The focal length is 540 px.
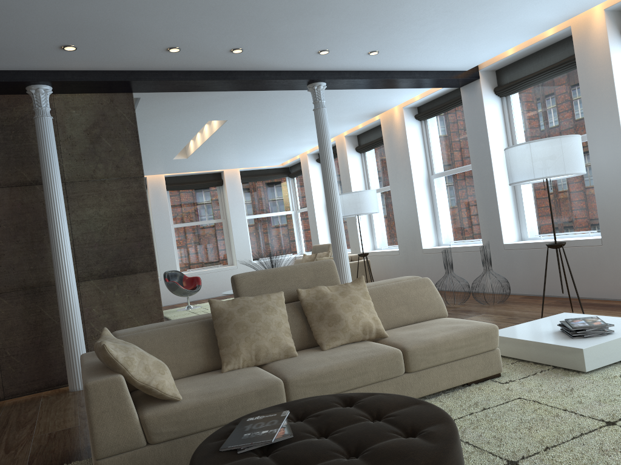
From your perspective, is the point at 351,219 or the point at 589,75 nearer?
the point at 589,75

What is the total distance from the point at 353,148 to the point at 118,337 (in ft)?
26.4

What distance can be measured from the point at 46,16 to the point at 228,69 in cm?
206

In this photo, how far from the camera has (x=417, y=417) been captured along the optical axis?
84.0 inches

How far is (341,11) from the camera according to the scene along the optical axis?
4.59 m

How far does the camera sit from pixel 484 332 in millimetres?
3546

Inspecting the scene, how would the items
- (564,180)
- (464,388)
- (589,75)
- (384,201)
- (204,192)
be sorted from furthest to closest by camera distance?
(204,192) > (384,201) > (564,180) > (589,75) > (464,388)

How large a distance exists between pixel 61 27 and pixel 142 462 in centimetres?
330

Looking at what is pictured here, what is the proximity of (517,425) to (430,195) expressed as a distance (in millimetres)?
6401

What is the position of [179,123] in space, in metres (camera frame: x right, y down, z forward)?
(-1.87, -1.57, 7.70)

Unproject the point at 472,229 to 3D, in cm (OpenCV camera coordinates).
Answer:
(244, -5, 810)

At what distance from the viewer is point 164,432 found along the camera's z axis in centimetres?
268

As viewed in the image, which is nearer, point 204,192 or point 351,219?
point 351,219

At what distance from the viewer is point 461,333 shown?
350 cm

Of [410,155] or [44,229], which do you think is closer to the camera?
[44,229]

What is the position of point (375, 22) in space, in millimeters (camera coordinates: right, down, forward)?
(598, -1932, 4929)

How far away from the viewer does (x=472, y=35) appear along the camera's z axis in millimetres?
5671

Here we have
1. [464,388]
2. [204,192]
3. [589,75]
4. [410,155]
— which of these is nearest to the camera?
[464,388]

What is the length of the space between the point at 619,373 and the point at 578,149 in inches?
93.6

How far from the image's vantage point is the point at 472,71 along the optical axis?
7080mm

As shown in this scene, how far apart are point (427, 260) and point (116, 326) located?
16.5 ft

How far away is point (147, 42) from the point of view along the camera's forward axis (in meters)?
4.67

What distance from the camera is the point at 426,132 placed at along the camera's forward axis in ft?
29.0
